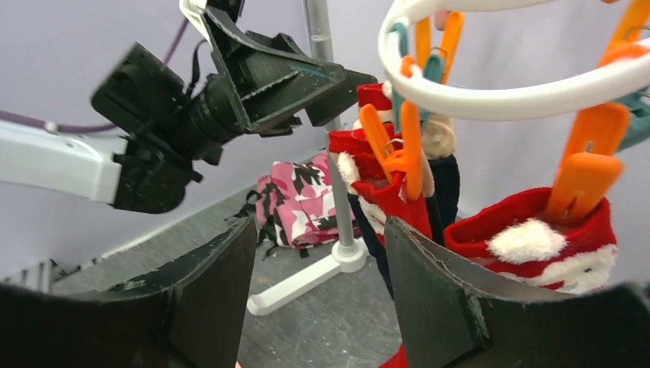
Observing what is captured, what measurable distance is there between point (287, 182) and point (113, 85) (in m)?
0.457

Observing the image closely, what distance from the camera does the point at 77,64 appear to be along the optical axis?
585 millimetres

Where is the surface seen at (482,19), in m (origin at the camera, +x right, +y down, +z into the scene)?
(0.229, -0.238, 0.472)

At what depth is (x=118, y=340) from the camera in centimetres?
5.3

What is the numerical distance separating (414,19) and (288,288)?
44.5cm

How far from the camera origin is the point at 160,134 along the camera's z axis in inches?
12.86

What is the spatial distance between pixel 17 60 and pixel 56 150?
396 mm

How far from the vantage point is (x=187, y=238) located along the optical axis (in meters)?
0.693

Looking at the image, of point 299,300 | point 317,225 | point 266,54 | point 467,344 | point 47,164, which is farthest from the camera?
point 317,225

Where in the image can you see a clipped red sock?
(536, 238)

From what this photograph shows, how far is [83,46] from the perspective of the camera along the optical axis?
1.897 ft

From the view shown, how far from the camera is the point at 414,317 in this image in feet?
0.334

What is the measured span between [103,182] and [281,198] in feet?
1.275

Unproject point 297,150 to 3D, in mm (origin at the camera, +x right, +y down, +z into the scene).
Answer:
(-74, -97, 934)

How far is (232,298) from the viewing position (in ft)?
0.359

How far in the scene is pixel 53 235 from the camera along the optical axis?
68.2cm

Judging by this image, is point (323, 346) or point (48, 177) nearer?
point (48, 177)

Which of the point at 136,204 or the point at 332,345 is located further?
the point at 332,345
